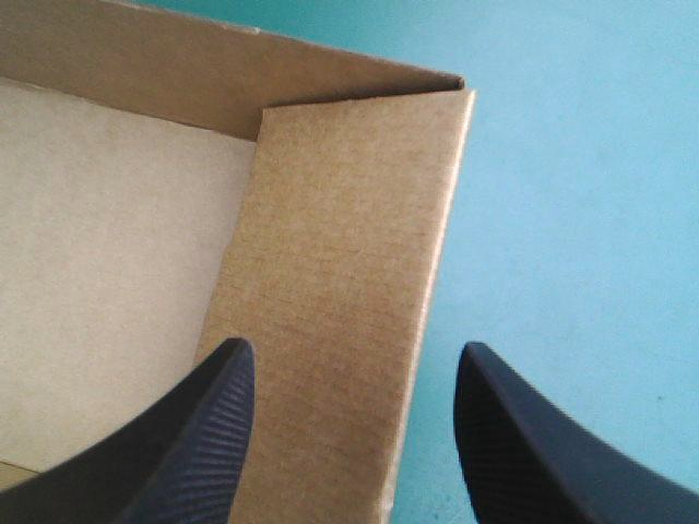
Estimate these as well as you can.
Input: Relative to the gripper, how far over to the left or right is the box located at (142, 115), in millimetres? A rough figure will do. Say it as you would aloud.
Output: One hundred four millimetres left.
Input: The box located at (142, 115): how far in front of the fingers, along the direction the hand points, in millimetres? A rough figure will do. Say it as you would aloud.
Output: One hundred seventy millimetres.
